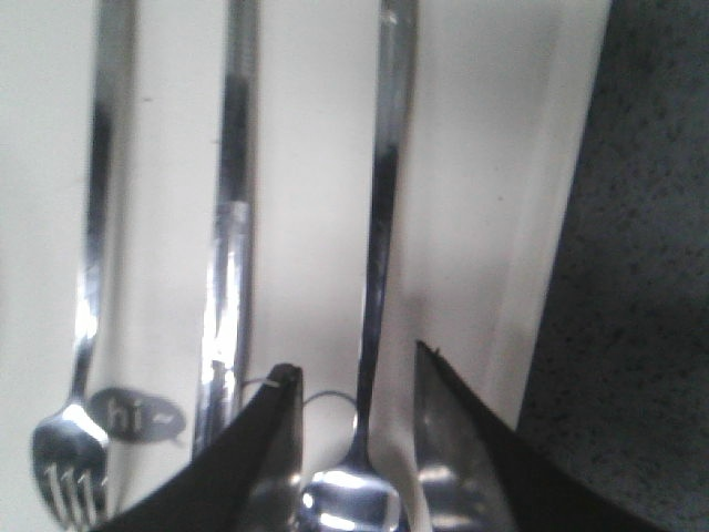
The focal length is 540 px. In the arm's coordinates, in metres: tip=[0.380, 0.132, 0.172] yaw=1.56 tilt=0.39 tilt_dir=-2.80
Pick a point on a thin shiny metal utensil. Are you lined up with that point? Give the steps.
Thin shiny metal utensil: pixel (348, 495)
Where the gripper would land: (385, 359)
Offset right in the image ≈ -0.013 m
Offset up in the image ≈ -0.042 m
Image right, in the arm's axes = (cos(yaw), sin(yaw)) = (cos(1.56), sin(1.56)) = (0.011, 1.000)
Image up, in the arm's axes = (-sin(yaw), cos(yaw)) = (-1.000, 0.011)
Move = offset right × image right + offset up × image up = -0.013 × (0.011, 1.000) + (-0.042) × (-1.000, 0.011) = (0.042, -0.013) m
Goal = tip + move = (0.380, 0.132) + (0.042, -0.013) = (0.422, 0.119) m
Distance to move = √(0.042² + (-0.013)²) = 0.044 m
Lined up (within 0.02 m)? 0.044 ≥ 0.02, so no
